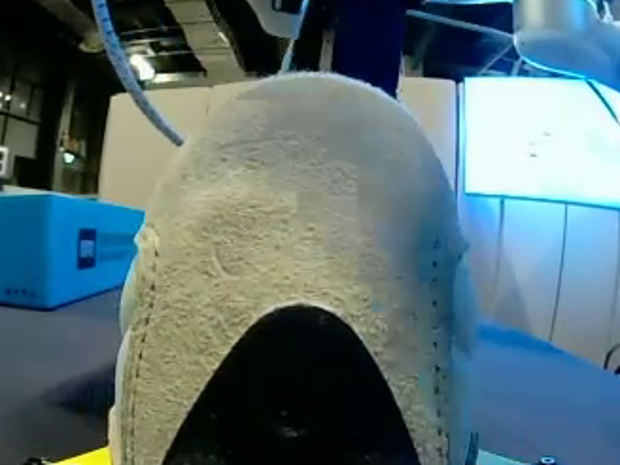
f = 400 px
- greater camera distance (the spot at pixel column 407, row 394, the spot at pixel column 526, row 91): the spot at pixel column 526, row 91
- greater camera distance (the spot at pixel column 499, row 297, the spot at pixel column 282, row 174): the spot at pixel column 499, row 297
- greater camera distance (the spot at pixel column 46, row 137, the spot at pixel column 583, row 293): the spot at pixel column 46, row 137
- estimated 3D distance, the spot at pixel column 144, row 377 to the spot at pixel column 46, row 137: 7.1 metres
